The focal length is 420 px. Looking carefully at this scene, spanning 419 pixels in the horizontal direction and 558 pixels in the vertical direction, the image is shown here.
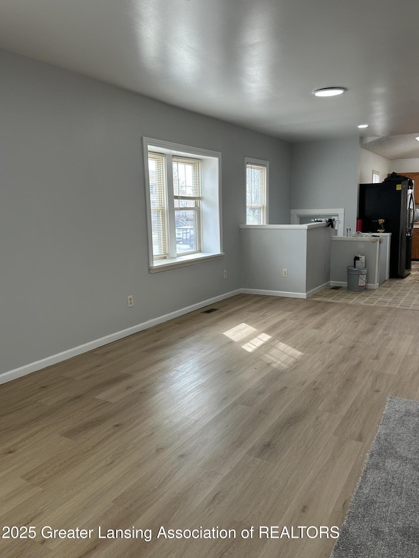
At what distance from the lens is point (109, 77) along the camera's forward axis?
3771 mm

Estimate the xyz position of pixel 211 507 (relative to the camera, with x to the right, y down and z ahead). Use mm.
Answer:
(7, 1004, 1857)

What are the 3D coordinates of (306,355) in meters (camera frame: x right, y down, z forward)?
(0.86, 0.67, 3.73)

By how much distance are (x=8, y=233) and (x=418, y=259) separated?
9.56 m

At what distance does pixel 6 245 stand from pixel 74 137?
1.14 metres

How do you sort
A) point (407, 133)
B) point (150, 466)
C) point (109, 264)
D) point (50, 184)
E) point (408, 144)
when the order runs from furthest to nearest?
point (408, 144)
point (407, 133)
point (109, 264)
point (50, 184)
point (150, 466)

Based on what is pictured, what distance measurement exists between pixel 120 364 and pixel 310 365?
1.59 meters

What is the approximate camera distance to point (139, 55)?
10.6ft

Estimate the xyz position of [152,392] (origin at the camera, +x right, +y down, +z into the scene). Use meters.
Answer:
(-0.41, 0.82, 3.04)

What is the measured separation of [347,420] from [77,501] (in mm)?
1590

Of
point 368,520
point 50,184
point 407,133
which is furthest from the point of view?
point 407,133

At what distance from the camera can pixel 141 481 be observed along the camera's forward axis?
6.72ft

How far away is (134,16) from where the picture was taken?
2590mm

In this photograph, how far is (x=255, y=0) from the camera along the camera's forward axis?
2430 millimetres

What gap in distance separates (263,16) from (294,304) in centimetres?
371

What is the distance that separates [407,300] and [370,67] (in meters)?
3.27

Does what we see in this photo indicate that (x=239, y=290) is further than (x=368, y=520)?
Yes

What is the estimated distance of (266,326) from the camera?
15.3 ft

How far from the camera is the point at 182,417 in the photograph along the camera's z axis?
2.66m

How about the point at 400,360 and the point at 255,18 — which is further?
the point at 400,360

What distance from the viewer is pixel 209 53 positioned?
3.21 metres

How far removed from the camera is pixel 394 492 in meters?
1.91

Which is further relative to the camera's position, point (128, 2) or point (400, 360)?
point (400, 360)
